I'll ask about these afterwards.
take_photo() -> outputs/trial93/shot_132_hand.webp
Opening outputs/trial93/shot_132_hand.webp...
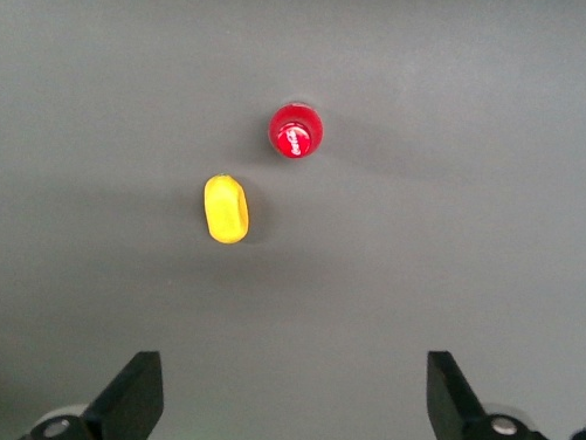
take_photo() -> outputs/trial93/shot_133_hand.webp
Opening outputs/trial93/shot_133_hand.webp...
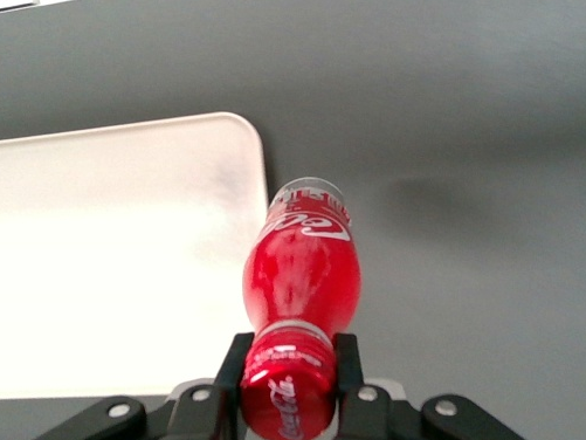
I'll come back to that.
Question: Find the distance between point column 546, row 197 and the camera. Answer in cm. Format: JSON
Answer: {"result_cm": 37.2}

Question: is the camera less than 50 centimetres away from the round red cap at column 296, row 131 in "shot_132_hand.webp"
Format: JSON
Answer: {"result": true}

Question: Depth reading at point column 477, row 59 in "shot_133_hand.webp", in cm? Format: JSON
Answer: {"result_cm": 36.6}

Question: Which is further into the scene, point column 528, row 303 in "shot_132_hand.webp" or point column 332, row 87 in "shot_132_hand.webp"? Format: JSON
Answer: {"result": "point column 528, row 303 in \"shot_132_hand.webp\""}

